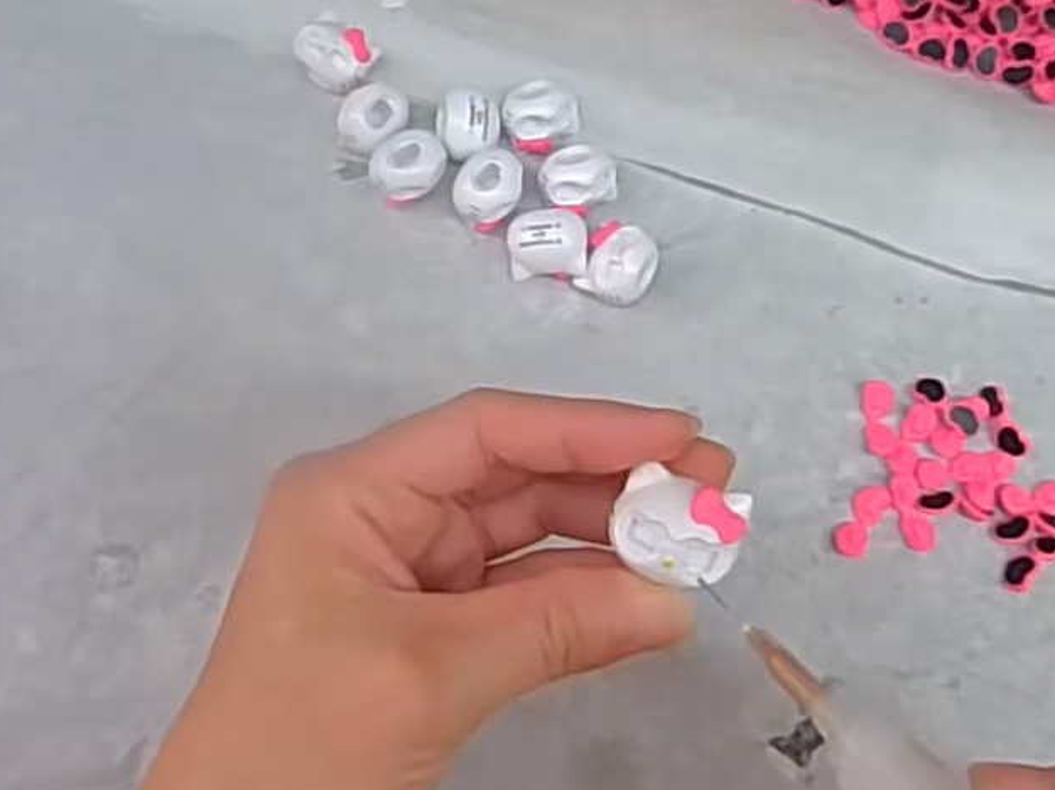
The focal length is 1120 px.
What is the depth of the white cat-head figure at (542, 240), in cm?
36.5
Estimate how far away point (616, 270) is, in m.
0.354
